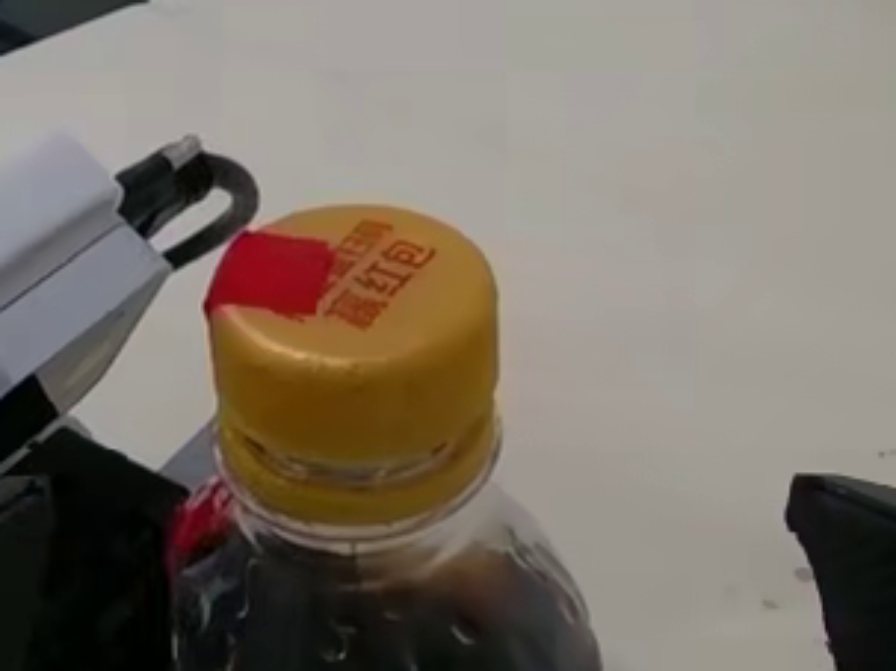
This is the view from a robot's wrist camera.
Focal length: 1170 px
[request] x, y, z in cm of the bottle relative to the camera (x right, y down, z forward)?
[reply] (1.0, 2.8, 13.3)
